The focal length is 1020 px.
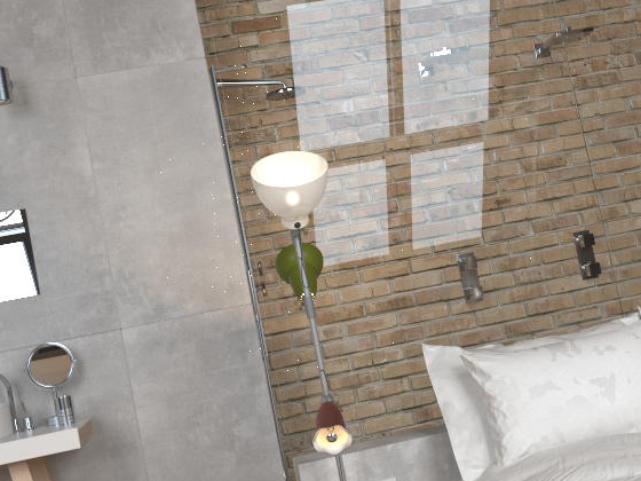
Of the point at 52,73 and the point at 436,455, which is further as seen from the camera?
the point at 52,73

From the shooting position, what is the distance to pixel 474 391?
3.58 metres

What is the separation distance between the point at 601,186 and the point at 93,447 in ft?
7.87

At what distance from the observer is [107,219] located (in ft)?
14.6

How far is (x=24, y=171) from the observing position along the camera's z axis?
175 inches

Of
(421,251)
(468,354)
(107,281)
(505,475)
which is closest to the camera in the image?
(505,475)

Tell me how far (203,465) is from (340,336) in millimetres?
986

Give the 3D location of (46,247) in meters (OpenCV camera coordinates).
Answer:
(-1.19, 0.03, 4.42)

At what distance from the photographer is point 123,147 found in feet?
14.8

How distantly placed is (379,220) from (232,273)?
0.85 m

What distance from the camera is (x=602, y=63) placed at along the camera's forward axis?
415 cm

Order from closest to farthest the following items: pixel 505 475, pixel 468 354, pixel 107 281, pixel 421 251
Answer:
pixel 505 475, pixel 468 354, pixel 421 251, pixel 107 281

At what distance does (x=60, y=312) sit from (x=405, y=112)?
1718 millimetres

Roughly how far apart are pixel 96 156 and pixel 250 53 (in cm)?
95

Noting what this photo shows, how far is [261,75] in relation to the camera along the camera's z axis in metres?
3.96

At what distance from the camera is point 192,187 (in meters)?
4.52

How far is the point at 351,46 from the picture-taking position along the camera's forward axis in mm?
4019

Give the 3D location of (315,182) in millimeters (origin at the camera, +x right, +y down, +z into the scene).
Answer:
(-17, -190, 3327)

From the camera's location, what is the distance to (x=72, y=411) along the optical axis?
161 inches

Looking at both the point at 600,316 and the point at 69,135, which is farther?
the point at 69,135

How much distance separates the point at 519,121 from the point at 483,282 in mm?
668

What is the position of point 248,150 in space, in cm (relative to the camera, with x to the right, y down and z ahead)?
(-28, -35, 393)
